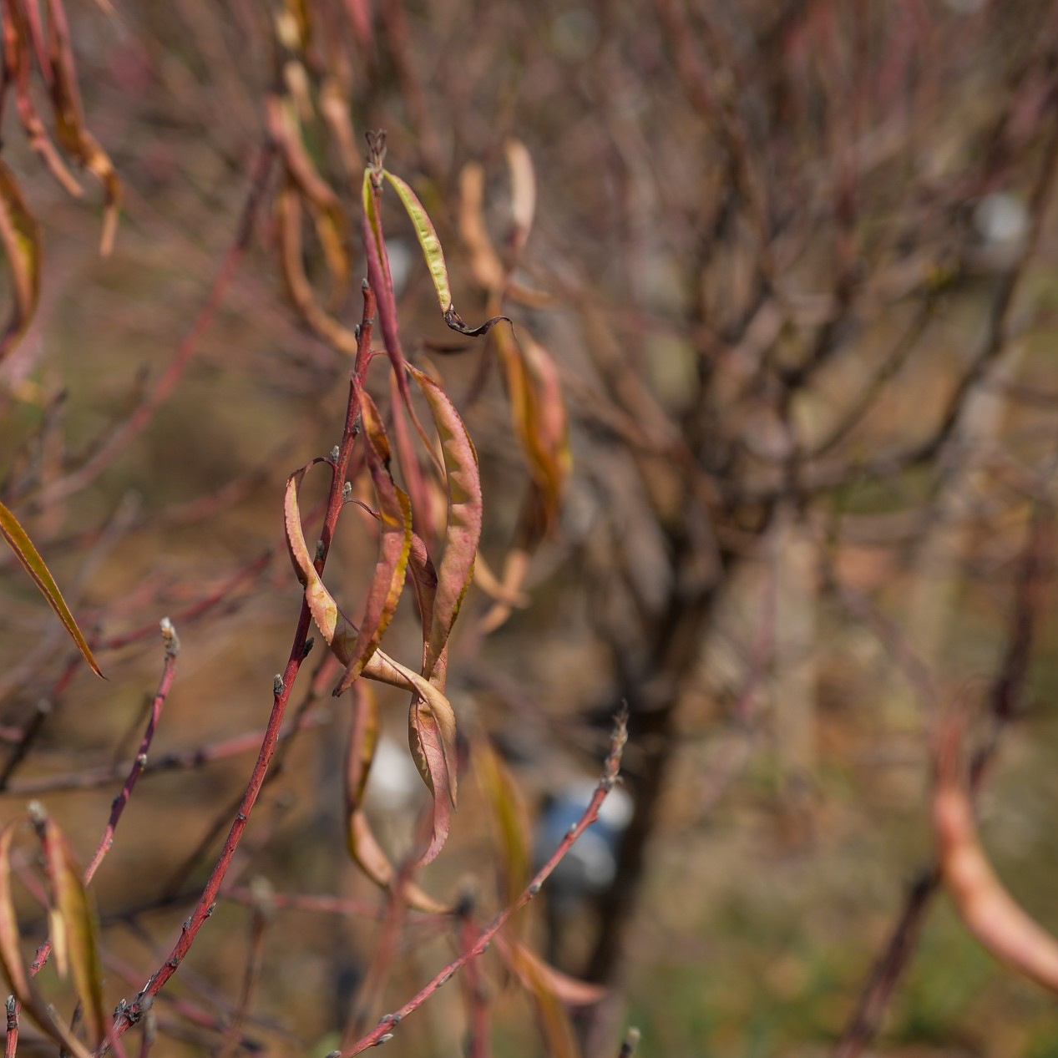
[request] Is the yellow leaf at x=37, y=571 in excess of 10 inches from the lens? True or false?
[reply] True
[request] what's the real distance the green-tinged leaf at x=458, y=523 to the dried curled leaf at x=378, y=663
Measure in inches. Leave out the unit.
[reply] 2.4
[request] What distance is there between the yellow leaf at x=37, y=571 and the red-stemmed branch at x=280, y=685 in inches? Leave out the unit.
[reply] 4.0
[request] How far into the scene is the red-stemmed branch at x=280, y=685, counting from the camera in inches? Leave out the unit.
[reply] 24.4
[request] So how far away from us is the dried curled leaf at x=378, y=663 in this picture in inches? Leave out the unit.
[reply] 24.1
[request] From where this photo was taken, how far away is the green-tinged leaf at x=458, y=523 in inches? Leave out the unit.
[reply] 23.6
